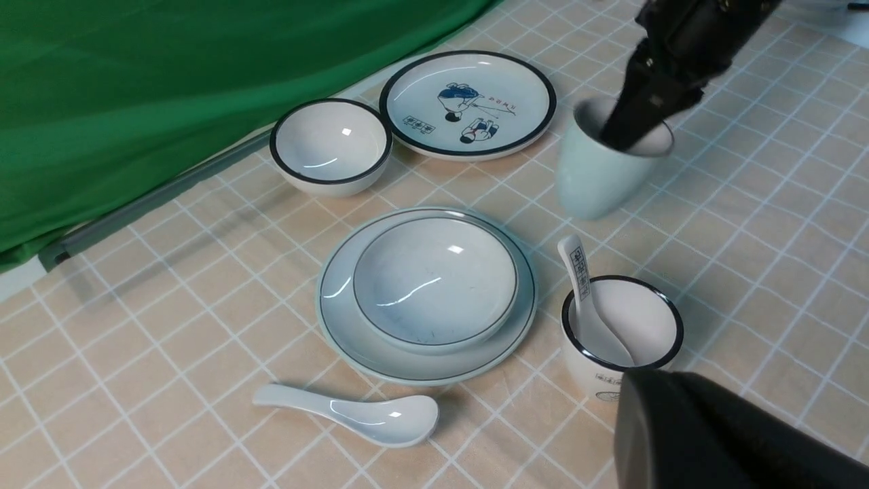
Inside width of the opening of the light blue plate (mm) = 162
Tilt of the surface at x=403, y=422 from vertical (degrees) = 61
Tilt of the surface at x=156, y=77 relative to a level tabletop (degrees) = 88
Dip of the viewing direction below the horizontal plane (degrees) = 48
